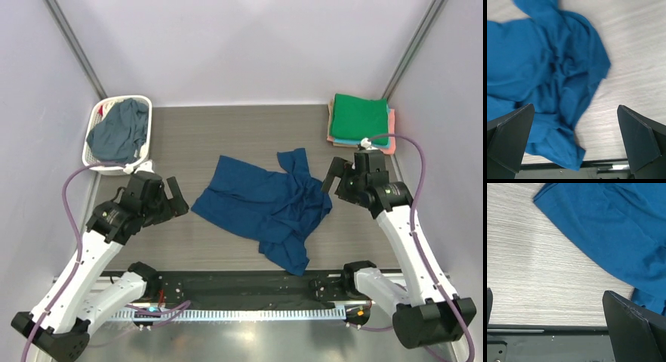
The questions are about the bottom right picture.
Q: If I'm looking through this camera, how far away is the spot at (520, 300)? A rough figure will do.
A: 33 centimetres
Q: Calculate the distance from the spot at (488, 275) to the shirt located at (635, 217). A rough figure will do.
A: 28 centimetres
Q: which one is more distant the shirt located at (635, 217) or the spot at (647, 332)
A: the shirt located at (635, 217)
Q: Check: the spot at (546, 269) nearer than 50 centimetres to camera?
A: yes
